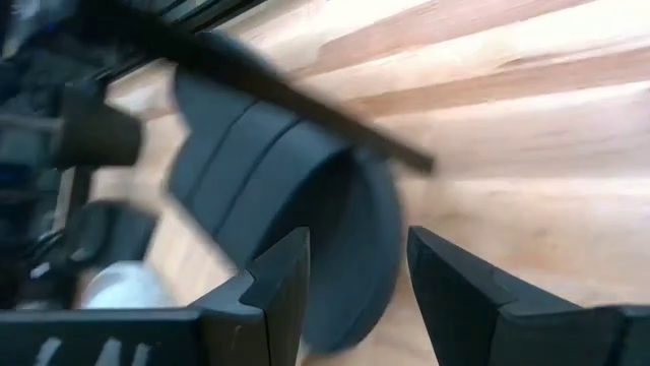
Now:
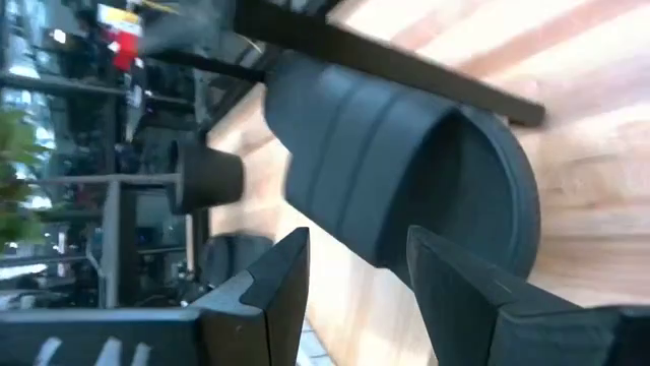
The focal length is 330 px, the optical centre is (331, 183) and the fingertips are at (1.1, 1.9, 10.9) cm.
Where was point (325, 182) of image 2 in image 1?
[209, 186]
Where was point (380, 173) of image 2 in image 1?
[264, 194]
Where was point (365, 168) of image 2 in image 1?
[251, 184]
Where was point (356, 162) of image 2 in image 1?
[244, 175]
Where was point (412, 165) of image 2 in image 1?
[299, 192]
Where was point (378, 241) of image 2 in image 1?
[254, 251]
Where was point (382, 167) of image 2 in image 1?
[267, 188]
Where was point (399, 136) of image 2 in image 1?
[291, 162]
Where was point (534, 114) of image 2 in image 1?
[424, 164]
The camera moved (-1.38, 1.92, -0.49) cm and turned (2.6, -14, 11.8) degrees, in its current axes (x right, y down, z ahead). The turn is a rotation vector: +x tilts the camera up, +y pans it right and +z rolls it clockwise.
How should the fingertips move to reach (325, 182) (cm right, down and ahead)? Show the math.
In image 1: (209, 186)
Lens distortion: small
With the camera's turn undone = (209, 186) rotated by (-2.6, 14, -11.8) degrees = (298, 216)
Shift in y = 216 − 182 = 34 px
Pixels from centre = 216 − 183 = 33 px
Depth = (focal length × move down − pixels from centre × move ahead) / shift = (330 × 1.92 − 33 × (-0.49)) / 34 = (633.6 − (-16.17)) / 34 = 649.77 / 34 = 19.1 cm
Right of the camera = (x − centre x) × depth / focal length = (325 − 331) × 19.1 / 330 = -0.3 cm
Down from the camera = (y − centre y) × depth / focal length = (182 − 183) × 19.1 / 330 = -0.1 cm
From the fingertips = (right, down, depth) − fingertips = (-0.3, -0.1, 19.1) − (1.1, 1.9, 10.9) = (-1.4, -2.0, 8.2) cm
Would closing now pinch that exact spot? no
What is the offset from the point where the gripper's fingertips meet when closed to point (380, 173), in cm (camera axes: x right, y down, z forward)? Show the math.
In image 1: (264, 194)
Lens distortion: small
With the camera's turn undone = (264, 194) rotated by (-2.6, 14, -11.8) degrees = (350, 214)
Shift in y = 214 − 173 = 41 px
Pixels from centre = 214 − 183 = 31 px
Depth = (focal length × move down − pixels from centre × move ahead) / shift = (330 × 1.92 − 31 × (-0.49)) / 41 = (633.6 − (-15.19)) / 41 = 648.79 / 41 = 15.8 cm
Right of the camera = (x − centre x) × depth / focal length = (380 − 331) × 15.8 / 330 = 2.3 cm
Down from the camera = (y − centre y) × depth / focal length = (173 − 183) × 15.8 / 330 = -0.5 cm
From the fingertips = (right, down, depth) − fingertips = (2.3, -0.5, 15.8) − (1.1, 1.9, 10.9) = (1.2, -2.4, 4.9) cm
Would closing now pinch that exact spot? no
